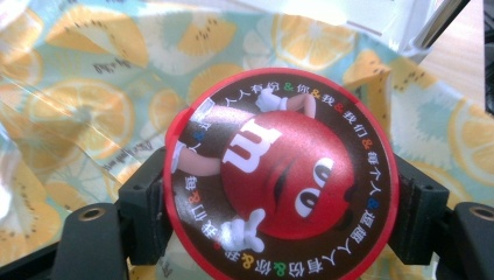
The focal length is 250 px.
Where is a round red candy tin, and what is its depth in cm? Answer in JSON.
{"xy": [280, 175], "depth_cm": 7.1}
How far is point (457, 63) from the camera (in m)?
0.28
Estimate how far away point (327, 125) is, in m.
0.07
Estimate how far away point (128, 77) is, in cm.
14.8
